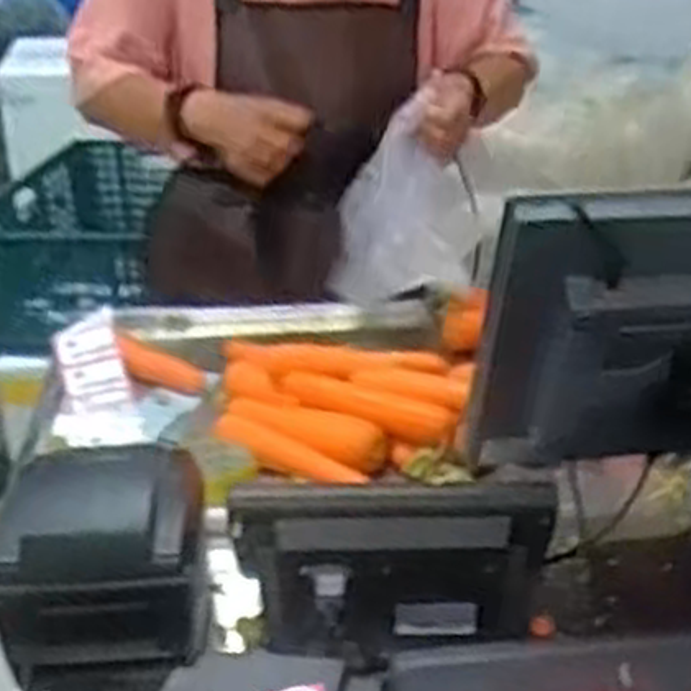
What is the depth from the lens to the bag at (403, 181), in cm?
149.2
